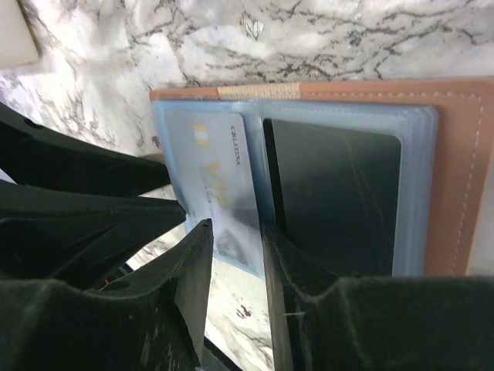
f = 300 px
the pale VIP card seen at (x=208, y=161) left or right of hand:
left
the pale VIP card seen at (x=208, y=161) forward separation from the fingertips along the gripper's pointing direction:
2.6 cm
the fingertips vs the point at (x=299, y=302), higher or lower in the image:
higher
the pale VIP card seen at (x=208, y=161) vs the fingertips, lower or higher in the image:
higher
